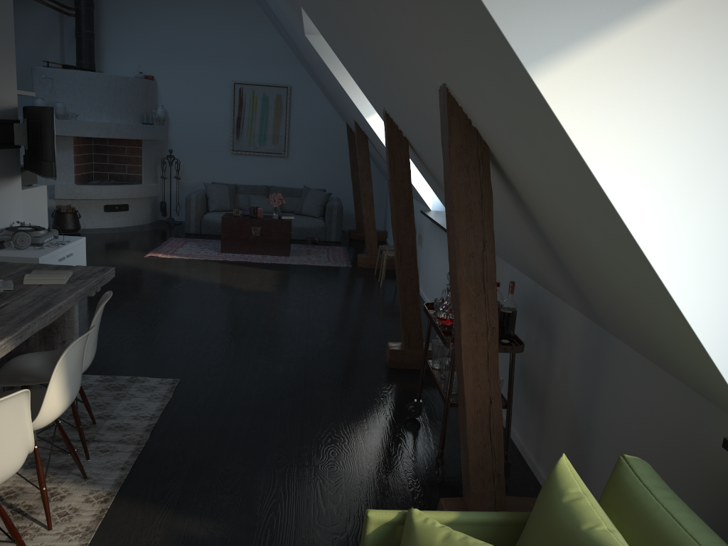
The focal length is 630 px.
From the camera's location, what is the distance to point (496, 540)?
187cm

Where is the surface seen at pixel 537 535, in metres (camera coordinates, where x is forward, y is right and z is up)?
(1.67, 0.46, -0.69)

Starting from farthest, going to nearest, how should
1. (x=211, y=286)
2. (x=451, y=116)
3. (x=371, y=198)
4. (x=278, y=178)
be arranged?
1. (x=278, y=178)
2. (x=371, y=198)
3. (x=211, y=286)
4. (x=451, y=116)

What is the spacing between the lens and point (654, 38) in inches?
57.1

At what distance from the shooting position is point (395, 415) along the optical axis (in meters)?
3.89

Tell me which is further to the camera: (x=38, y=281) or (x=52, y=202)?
(x=52, y=202)

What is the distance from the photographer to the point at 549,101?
4.80 ft

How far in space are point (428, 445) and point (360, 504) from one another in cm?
73

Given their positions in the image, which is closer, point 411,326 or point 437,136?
point 437,136

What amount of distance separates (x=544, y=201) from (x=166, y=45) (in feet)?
32.0

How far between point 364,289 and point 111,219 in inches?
195

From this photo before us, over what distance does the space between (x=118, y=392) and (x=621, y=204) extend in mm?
3330

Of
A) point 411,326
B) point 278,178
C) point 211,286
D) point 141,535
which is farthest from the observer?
point 278,178

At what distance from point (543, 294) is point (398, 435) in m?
1.15

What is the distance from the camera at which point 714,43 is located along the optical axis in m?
1.46

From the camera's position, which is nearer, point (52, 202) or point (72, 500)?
point (72, 500)

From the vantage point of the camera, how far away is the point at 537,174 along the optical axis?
1956mm

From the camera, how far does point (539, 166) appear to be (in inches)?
73.7

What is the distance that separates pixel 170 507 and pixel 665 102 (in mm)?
2499

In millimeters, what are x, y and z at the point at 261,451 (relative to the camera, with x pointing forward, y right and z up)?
(3343, -545, -944)

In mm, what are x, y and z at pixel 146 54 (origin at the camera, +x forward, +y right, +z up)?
(10339, -3562, 3585)

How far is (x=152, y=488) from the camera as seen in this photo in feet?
9.62

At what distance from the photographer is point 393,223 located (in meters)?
4.48
